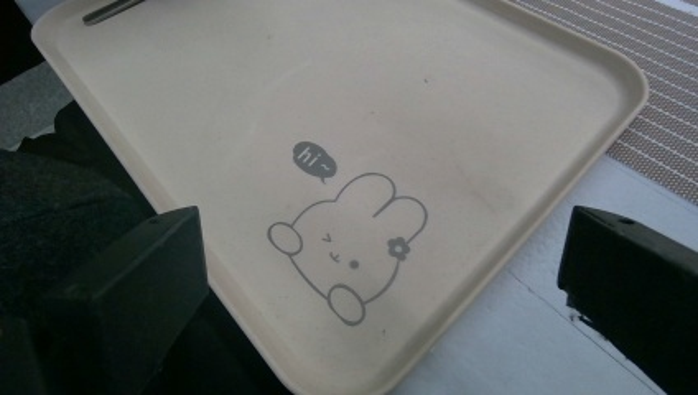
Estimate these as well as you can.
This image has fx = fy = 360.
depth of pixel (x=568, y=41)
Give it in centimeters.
23.5
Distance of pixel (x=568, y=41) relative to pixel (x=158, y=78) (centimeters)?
28.4
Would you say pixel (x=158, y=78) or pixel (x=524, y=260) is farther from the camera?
pixel (x=158, y=78)
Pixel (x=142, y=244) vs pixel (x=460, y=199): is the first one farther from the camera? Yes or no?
no
